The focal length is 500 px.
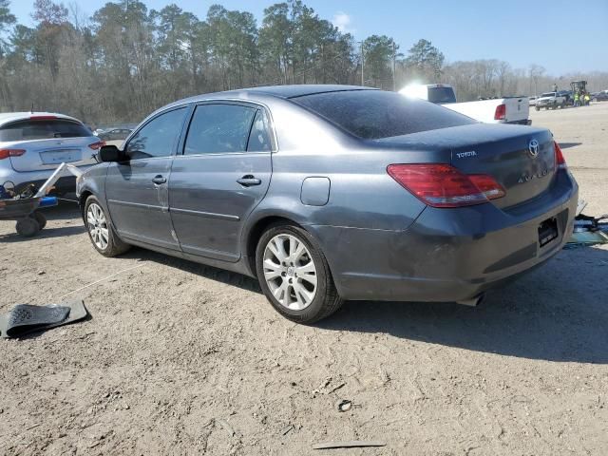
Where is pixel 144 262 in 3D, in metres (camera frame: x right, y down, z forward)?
(-1.69, 0.37, 5.36)

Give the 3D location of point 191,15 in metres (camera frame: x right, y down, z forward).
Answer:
(-15.97, -30.12, 71.50)

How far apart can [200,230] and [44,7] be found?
8013 centimetres

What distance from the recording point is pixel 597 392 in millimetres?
2539

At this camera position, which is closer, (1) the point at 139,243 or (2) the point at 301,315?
(2) the point at 301,315

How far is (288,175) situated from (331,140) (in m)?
0.38

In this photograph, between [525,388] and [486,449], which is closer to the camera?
[486,449]

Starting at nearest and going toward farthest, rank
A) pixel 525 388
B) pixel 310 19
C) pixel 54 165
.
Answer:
pixel 525 388 < pixel 54 165 < pixel 310 19

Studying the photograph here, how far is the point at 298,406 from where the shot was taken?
2627 millimetres

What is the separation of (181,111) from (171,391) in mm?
2545

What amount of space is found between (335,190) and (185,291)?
1.97m

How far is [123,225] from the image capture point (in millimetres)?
5113

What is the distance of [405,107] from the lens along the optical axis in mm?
3809

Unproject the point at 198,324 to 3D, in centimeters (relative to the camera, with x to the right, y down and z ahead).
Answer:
(-78, 71, 371)

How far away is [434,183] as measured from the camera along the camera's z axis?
107 inches

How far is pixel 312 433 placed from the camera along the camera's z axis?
240cm

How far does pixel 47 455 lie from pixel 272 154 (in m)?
2.17

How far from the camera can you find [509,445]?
2.21m

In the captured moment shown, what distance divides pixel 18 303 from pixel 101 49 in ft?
256

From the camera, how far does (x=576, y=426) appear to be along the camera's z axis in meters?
2.30

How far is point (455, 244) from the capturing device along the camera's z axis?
270cm

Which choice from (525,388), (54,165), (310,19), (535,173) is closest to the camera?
(525,388)

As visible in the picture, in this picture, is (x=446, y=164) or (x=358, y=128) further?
(x=358, y=128)
